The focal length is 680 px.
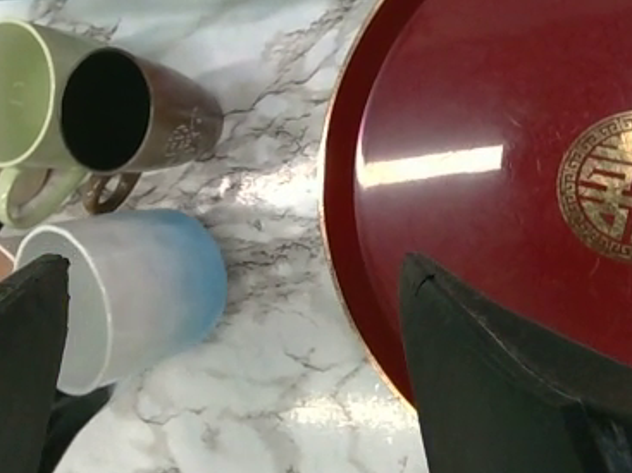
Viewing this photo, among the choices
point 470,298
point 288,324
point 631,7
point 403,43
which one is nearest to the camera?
point 470,298

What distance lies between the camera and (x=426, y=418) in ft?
0.423

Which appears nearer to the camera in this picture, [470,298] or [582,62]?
[470,298]

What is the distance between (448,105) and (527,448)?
0.290 meters

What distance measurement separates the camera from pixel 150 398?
1.496ft

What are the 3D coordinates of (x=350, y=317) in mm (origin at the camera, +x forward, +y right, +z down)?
(360, 17, 42)

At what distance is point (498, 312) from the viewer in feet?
0.363

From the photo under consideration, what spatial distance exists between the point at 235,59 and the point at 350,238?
134mm

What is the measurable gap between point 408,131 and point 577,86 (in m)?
0.084

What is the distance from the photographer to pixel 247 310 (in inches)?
16.49

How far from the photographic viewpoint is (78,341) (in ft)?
1.210

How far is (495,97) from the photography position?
34.3cm

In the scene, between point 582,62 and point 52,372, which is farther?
point 582,62

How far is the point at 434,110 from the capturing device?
14.02 inches

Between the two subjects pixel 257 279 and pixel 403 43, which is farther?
pixel 257 279

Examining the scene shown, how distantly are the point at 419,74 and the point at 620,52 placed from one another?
9.5 centimetres

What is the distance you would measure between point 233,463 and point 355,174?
199 millimetres

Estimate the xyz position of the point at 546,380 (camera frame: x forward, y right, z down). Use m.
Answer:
(0.082, 0.027, 0.017)

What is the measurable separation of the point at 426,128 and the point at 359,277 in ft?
0.287

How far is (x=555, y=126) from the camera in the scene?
1.091 ft

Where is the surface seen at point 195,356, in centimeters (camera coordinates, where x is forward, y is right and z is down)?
(43.7, -7.8, 7.7)

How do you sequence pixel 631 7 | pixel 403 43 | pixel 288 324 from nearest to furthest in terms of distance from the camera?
pixel 631 7 < pixel 403 43 < pixel 288 324

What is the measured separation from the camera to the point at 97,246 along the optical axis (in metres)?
0.321
